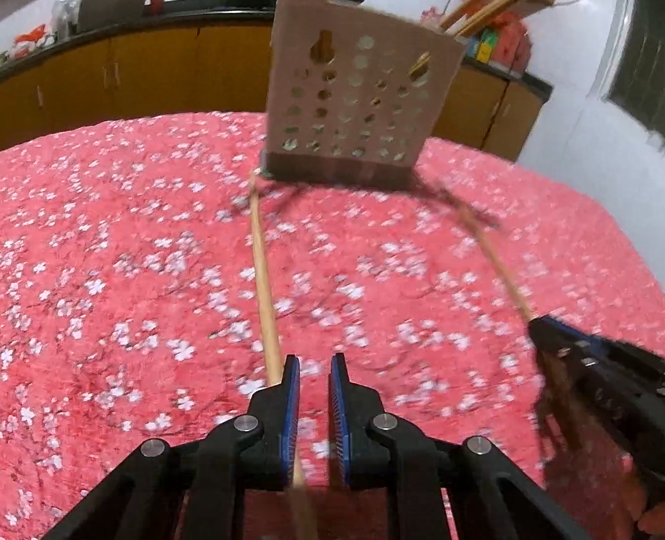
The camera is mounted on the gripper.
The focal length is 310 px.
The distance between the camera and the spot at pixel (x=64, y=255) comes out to 0.141m.
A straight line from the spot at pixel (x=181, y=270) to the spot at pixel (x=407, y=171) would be 0.198m long.
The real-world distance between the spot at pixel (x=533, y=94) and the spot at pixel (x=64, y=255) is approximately 2.150m.
